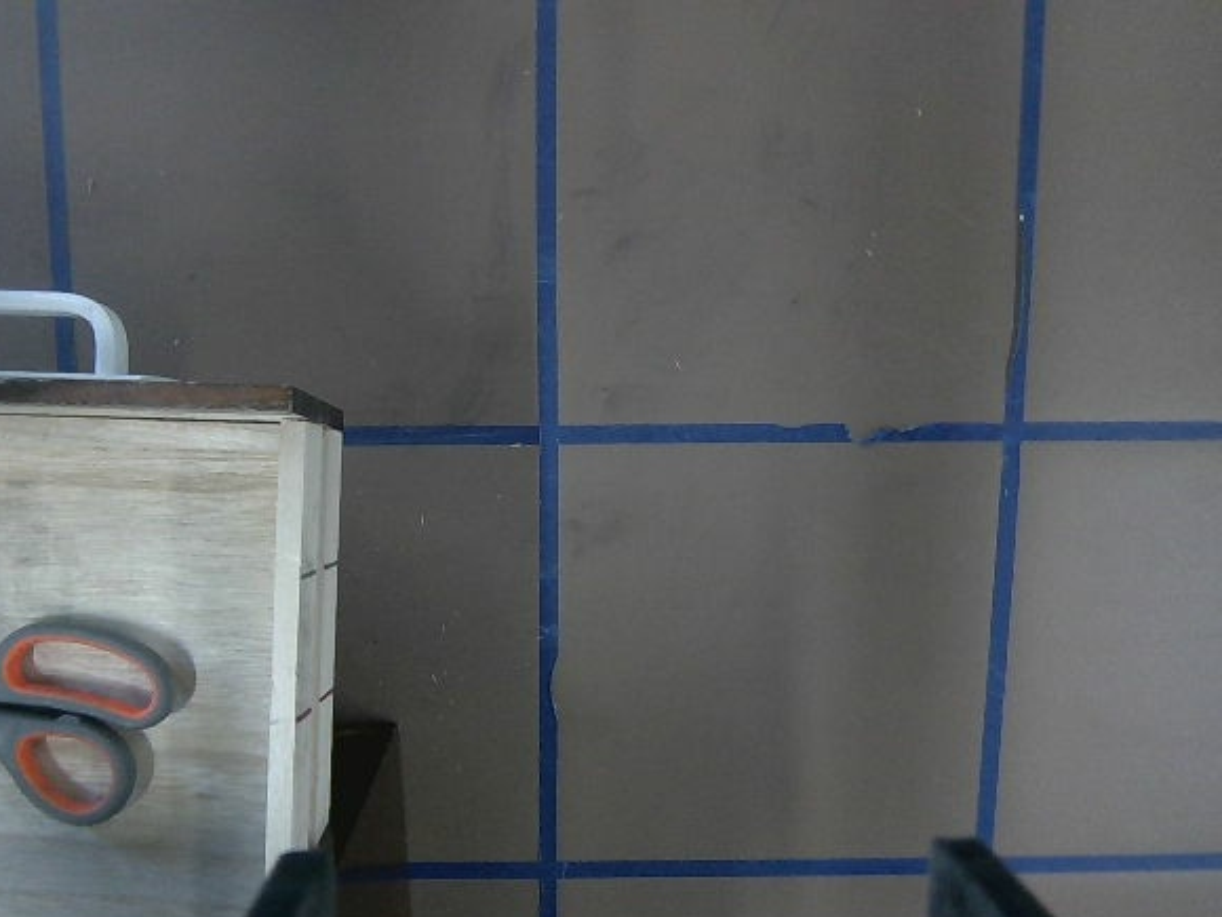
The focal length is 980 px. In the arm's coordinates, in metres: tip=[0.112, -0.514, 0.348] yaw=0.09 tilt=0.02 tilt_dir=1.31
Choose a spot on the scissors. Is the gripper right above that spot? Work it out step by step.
Scissors: pixel (57, 700)
Spot straight below the gripper: (576, 564)
Gap right in the picture ≈ -0.207 m
Gap up in the picture ≈ -0.031 m
Picture right, in the arm's axes = (cos(yaw), sin(yaw)) = (cos(0.09), sin(0.09)) = (0.996, 0.090)
Picture up, in the arm's axes = (-sin(yaw), cos(yaw)) = (-0.090, 0.996)
Move = gap right × picture right + gap up × picture up = -0.207 × (0.996, 0.090) + (-0.031) × (-0.090, 0.996) = (-0.203, -0.050) m
New position = tip + move = (0.112, -0.514) + (-0.203, -0.050) = (-0.091, -0.564) m
Length of the move = √((-0.203)² + (-0.050)²) = 0.209 m
Lined up (within 0.02 m)? 0.209 ≥ 0.02, so no
